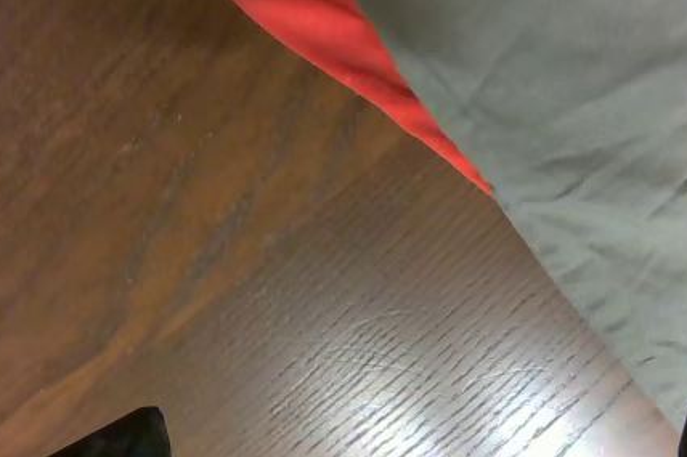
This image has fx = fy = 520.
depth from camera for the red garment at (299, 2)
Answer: about 18.2 cm
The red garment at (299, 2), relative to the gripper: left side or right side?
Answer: left
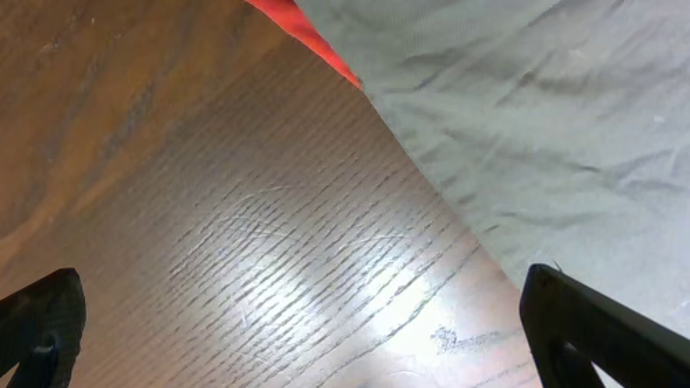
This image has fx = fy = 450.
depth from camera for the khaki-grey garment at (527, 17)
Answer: about 19.3 cm
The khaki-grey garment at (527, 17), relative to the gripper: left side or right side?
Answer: right
